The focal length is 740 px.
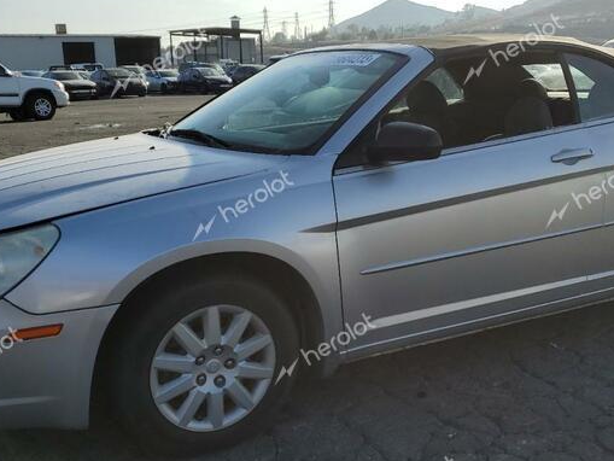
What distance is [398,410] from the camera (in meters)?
3.31

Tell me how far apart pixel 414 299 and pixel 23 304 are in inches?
62.5

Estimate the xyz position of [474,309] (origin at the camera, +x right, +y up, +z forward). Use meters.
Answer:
(0.78, -0.37, 3.39)

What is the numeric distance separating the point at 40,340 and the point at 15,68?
190 ft

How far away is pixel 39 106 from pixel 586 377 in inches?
766

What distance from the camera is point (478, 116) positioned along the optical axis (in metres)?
3.72

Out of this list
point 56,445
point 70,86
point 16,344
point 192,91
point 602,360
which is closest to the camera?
point 16,344

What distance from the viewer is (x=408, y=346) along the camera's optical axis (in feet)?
10.8

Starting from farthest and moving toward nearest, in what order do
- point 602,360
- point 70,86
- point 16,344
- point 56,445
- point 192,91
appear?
point 192,91 > point 70,86 > point 602,360 > point 56,445 > point 16,344

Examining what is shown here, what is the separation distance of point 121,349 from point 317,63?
1945mm

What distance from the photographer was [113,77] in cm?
3707

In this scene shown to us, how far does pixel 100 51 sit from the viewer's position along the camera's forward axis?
5805 centimetres

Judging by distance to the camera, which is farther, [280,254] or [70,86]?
[70,86]

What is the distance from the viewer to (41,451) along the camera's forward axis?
3030 millimetres

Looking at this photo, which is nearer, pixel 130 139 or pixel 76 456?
pixel 76 456

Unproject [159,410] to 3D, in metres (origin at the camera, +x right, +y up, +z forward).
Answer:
(-0.56, -0.68, 2.80)

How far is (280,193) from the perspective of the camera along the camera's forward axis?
2.95 m

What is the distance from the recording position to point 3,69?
1991cm

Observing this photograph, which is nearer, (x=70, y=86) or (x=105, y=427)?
(x=105, y=427)

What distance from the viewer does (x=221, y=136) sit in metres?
3.61

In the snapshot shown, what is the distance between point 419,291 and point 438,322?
0.67 feet

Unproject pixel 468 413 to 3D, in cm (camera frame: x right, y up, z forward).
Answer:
(72, -82, 326)

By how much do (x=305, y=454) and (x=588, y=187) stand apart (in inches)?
74.4
